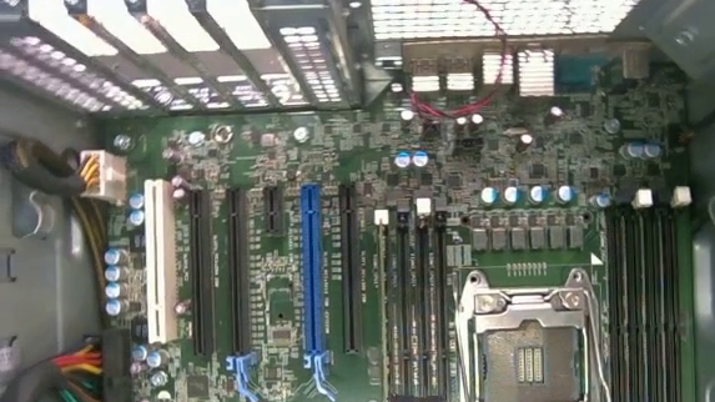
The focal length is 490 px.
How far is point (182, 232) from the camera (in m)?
0.272
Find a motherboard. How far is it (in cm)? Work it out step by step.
Position in the image: (317, 267)
Edge pixels: (107, 301), (690, 273)
Apparent span = √((690 - 107)² + (301 - 273)²) = 584 px
True span ≈ 31.9 cm
Distance = focal length × true span / apparent span = 490 × 31.9 / 584 = 26.8 cm
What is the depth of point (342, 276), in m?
0.265
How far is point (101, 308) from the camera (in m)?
0.270
